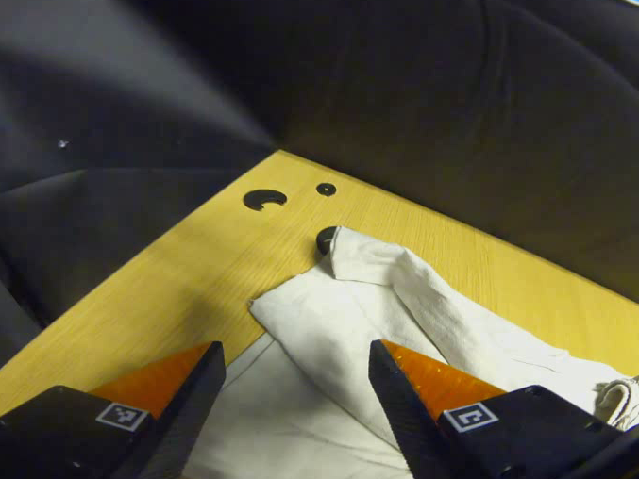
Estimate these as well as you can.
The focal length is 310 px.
Which object, the spot at 97,305 or the spot at 552,145, has more distance to the camera? spot at 552,145
Please determine whether the spot at 400,162 is closer to the camera than the spot at 238,317. no
Estimate the distance between the camera and the spot at 165,80. Answer in cm. Roughly is fine. Digits only. 27
camera to the spot at 283,363 distance pls
Answer in cm. Roughly is fine. Digits only. 18
